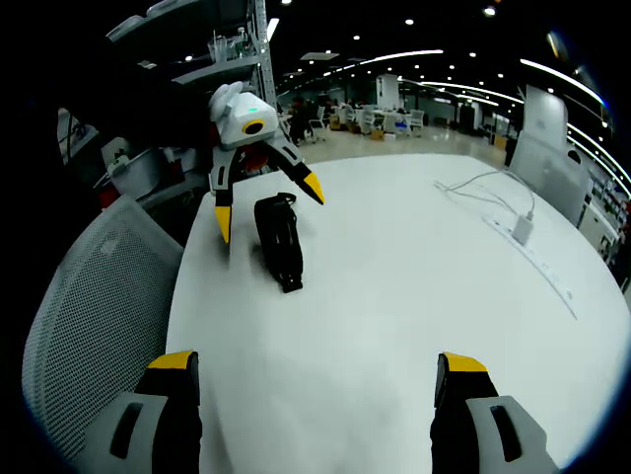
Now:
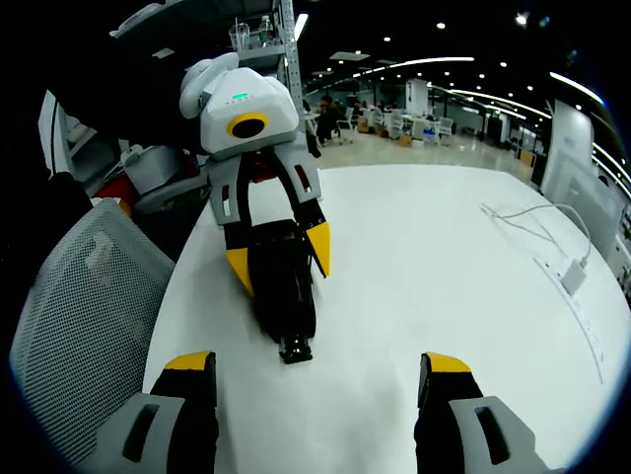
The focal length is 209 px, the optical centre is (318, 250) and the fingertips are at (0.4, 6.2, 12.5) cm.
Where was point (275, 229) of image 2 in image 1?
[268, 200]
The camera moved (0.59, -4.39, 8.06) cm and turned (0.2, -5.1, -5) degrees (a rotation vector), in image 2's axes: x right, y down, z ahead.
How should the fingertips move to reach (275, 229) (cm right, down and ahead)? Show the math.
Same point in image 1: (268, 200)
Lens distortion: too large to triangulate
Depth ≈ 16.3 cm
Right of the camera = (x - centre x) · depth / focal length = (275 - 318) · 16.3 / 209 = -3.4 cm
Down from the camera = (y - centre y) · depth / focal length = (229 - 250) · 16.3 / 209 = -1.6 cm
From the fingertips = (right, down, depth) - fingertips = (-3.4, -1.6, 16.3) - (0.4, 6.2, 12.5) = (-3.8, -7.8, 3.8) cm
Would closing now pinch that exact spot? no
